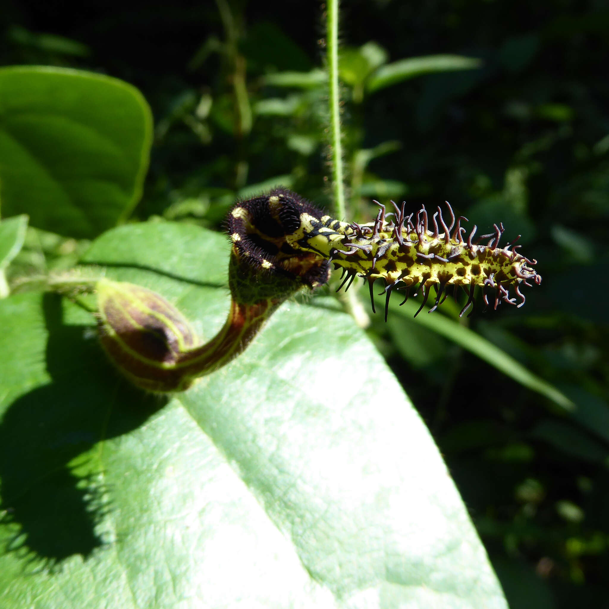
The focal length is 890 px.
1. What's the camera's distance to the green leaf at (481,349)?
14.7cm
